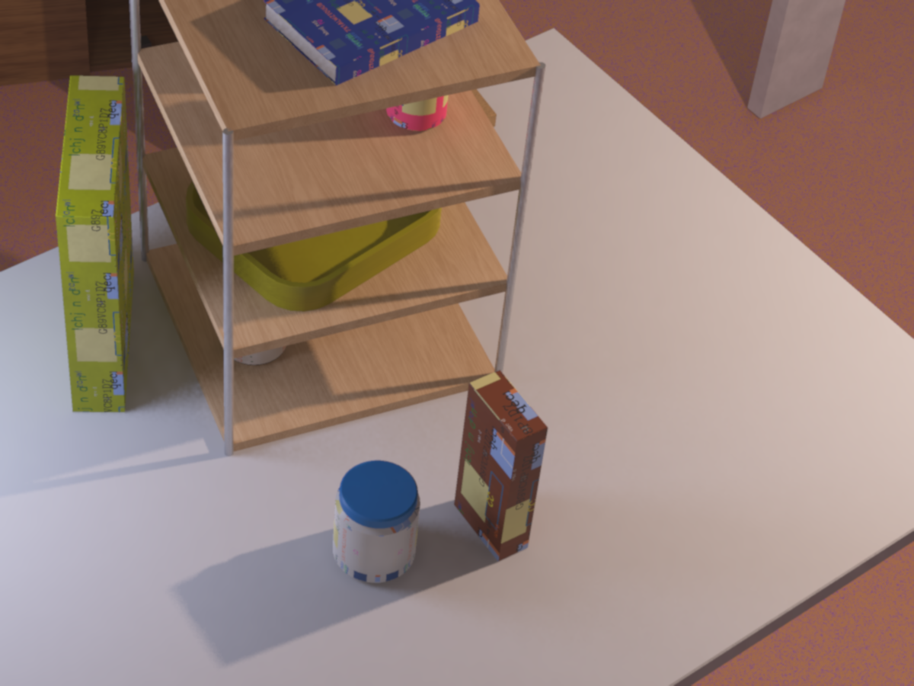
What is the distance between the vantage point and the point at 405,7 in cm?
206.6

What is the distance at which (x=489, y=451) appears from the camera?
2149mm

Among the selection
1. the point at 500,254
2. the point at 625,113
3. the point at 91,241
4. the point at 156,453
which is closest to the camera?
the point at 91,241

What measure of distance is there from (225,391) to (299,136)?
0.278 metres

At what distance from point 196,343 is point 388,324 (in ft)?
0.717

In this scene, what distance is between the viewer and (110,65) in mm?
4056

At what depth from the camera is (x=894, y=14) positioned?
4.368 metres

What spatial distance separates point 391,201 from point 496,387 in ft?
0.702

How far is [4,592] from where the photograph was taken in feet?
7.077

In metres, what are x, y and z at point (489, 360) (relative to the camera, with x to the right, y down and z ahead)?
(0.037, 0.019, 2.405)

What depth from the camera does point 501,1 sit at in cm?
429.7

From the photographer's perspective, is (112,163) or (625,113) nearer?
(112,163)

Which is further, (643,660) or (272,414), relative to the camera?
(272,414)

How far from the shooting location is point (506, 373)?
7.909 ft

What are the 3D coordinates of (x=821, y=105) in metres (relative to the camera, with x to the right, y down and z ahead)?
(0.712, -0.464, 4.154)

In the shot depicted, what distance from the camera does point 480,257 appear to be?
90.60 inches

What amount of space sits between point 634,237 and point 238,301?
571mm

